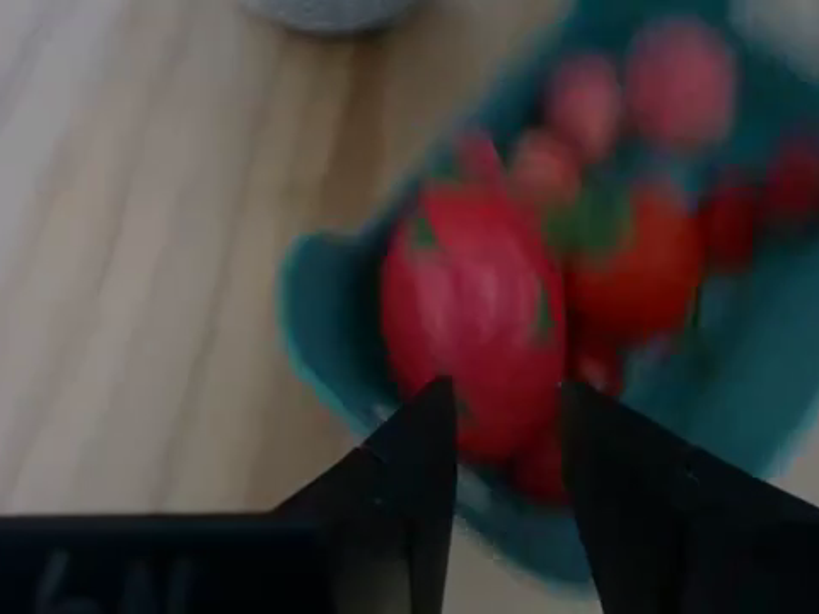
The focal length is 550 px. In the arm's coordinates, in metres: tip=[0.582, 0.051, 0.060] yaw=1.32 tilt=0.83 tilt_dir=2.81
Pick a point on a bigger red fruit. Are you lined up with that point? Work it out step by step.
Bigger red fruit: at (473, 309)
Spot straight below the gripper: (498, 425)
Offset right in the picture ≈ -0.006 m
Offset up in the picture ≈ 0.022 m
Picture right, in the arm's axes = (cos(yaw), sin(yaw)) = (cos(1.32), sin(1.32)) = (0.248, 0.969)
Picture up, in the arm's axes = (-sin(yaw), cos(yaw)) = (-0.969, 0.248)
Move = offset right × picture right + offset up × picture up = -0.006 × (0.248, 0.969) + 0.022 × (-0.969, 0.248) = (-0.023, 0.000) m
Goal = tip + move = (0.582, 0.051) + (-0.023, 0.000) = (0.559, 0.051) m
Distance to move = √((-0.023)² + 0.000²) = 0.023 m
Lined up (within 0.02 m)? 0.023 ≥ 0.02, so no
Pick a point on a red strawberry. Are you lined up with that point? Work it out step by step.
Red strawberry: at (582, 111)
Spot straight below the gripper: (498, 425)
Offset right in the picture ≈ 0.027 m
Offset up in the picture ≈ 0.092 m
Picture right, in the arm's axes = (cos(yaw), sin(yaw)) = (cos(1.32), sin(1.32)) = (0.248, 0.969)
Picture up, in the arm's axes = (-sin(yaw), cos(yaw)) = (-0.969, 0.248)
Move = offset right × picture right + offset up × picture up = 0.027 × (0.248, 0.969) + 0.092 × (-0.969, 0.248) = (-0.082, 0.049) m
Goal = tip + move = (0.582, 0.051) + (-0.082, 0.049) = (0.500, 0.100) m
Distance to move = √((-0.082)² + 0.049²) = 0.096 m
Lined up (within 0.02 m)? 0.096 ≥ 0.02, so no
